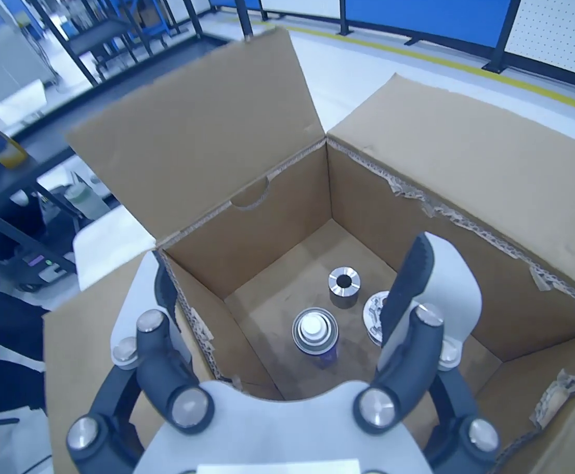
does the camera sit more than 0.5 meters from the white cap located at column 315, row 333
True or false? false
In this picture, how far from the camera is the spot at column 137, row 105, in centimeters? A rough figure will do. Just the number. 21
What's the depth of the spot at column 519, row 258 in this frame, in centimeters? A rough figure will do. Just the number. 18
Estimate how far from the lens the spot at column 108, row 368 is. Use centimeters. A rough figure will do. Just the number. 19
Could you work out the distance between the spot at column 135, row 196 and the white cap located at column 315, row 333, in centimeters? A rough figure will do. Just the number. 21
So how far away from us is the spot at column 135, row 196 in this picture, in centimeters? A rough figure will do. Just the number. 23
